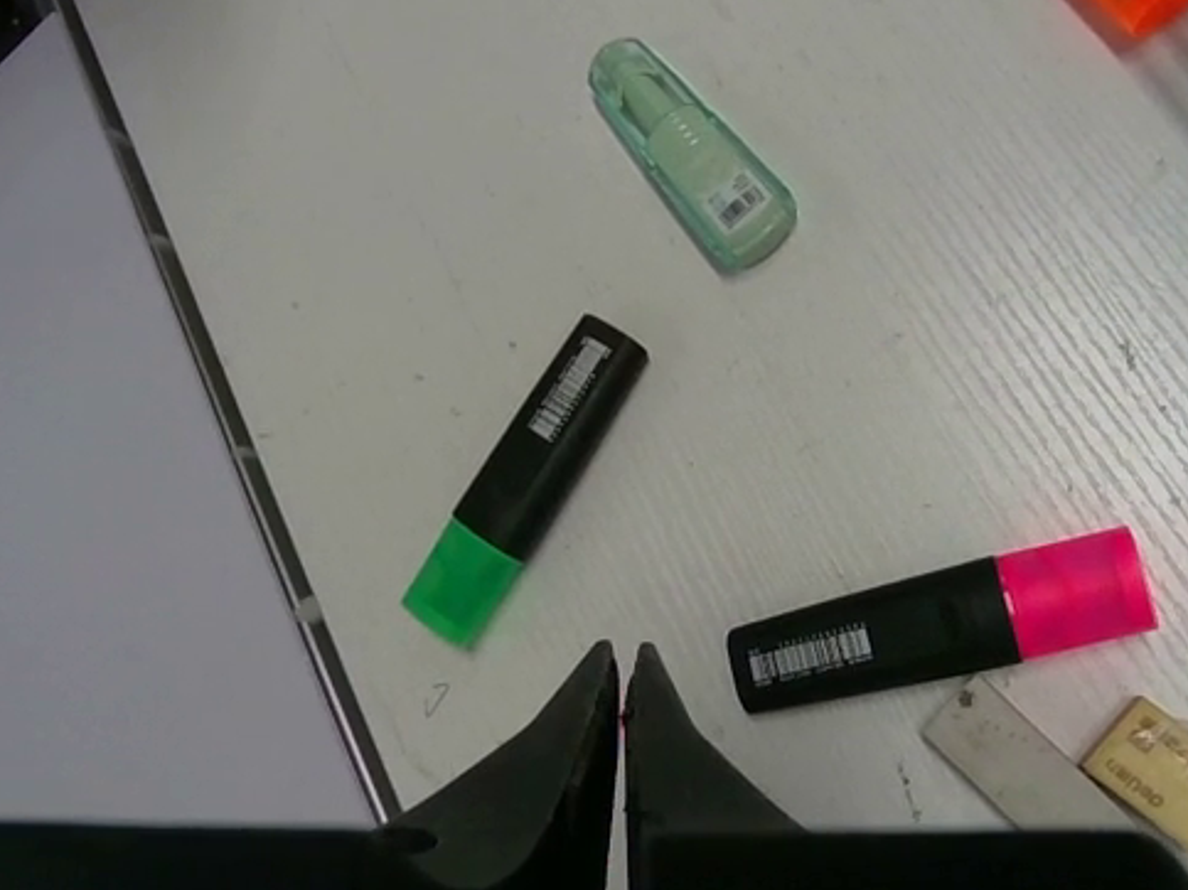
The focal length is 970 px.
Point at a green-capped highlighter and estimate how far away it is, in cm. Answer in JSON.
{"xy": [525, 483], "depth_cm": 28.4}
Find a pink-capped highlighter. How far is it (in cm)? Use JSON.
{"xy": [1071, 593], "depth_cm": 22.9}
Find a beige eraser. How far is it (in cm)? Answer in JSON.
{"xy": [1186, 787], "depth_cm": 22.1}
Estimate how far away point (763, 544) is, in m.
0.272
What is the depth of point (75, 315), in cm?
37.0
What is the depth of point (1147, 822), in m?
0.226
